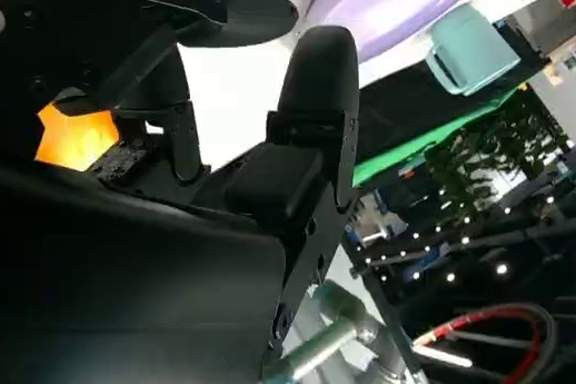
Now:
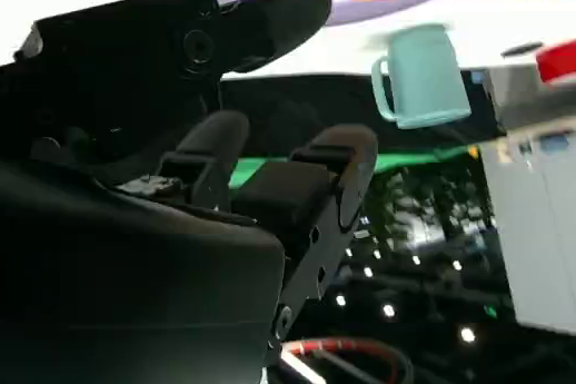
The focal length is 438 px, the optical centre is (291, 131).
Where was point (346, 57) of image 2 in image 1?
[397, 58]
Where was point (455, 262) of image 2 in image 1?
[548, 198]
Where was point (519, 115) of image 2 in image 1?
[552, 33]
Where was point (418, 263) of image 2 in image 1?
[510, 212]
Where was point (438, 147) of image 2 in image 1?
[495, 97]
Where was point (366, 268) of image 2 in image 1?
[463, 238]
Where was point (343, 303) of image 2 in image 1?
[452, 279]
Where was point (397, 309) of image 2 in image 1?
[510, 266]
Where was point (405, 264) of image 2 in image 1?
[501, 219]
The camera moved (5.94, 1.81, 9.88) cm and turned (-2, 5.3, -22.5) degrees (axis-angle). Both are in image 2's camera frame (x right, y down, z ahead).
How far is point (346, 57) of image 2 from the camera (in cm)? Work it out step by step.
Same point in image 1: (397, 58)
Lens distortion: small
Corrected for the turn = (397, 58) rotated by (2, -5.3, 22.5) degrees = (379, 82)
Parallax in x = 379 - 346 = 33 px
Pixels from centre = 379 - 291 = 88 px
Depth = (focal length × move right - pixels from centre × move ahead) / parallax = (438 × 5.94 - 88 × 9.88) / 33 = (2601.72 - 869.44) / 33 = 1732.28 / 33 = 52.5 cm
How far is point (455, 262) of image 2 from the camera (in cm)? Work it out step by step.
Same point in image 1: (548, 198)
Lens distortion: small
Corrected for the turn = (548, 198) rotated by (2, -5.3, 22.5) degrees = (456, 261)
Parallax in x = 456 - 455 = 1 px, too small to triangulate
Depth by eye ≈ 443.2 cm
